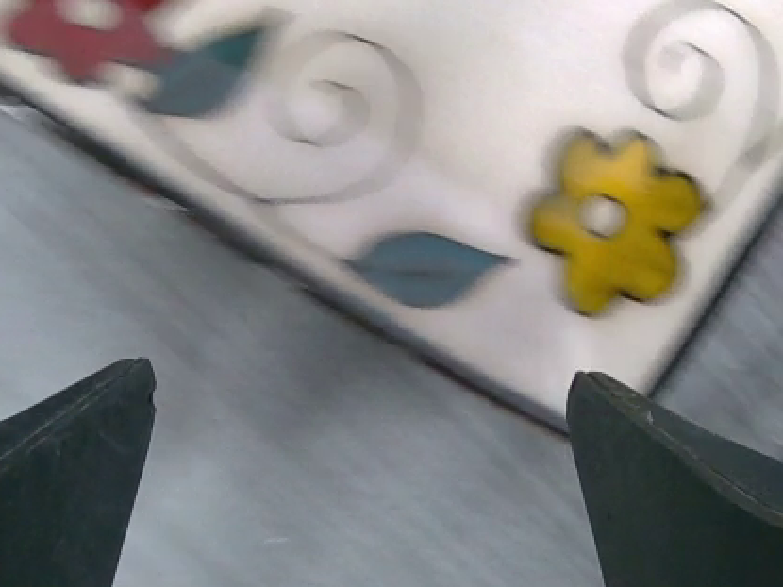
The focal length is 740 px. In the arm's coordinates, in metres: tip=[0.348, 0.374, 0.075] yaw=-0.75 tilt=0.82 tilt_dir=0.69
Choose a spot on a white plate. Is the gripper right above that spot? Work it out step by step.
White plate: at (508, 89)
Going straight down, the gripper lands at: (333, 352)
Error right in the image ~ 0.046 m
Error up in the image ~ 0.071 m
Image right, in the arm's axes = (cos(yaw), sin(yaw)) = (cos(-0.75), sin(-0.75)) = (0.732, -0.682)
Image up, in the arm's axes = (-sin(yaw), cos(yaw)) = (0.682, 0.732)
Move = error right * image right + error up * image up = 0.046 * (0.732, -0.682) + 0.071 * (0.682, 0.732) = (0.082, 0.021) m
New position = tip + move = (0.348, 0.374) + (0.082, 0.021) = (0.430, 0.395) m
Distance to move = sqrt(0.082**2 + 0.021**2) = 0.085 m
Lined up (within 0.02 m)? 0.085 >= 0.02, so no
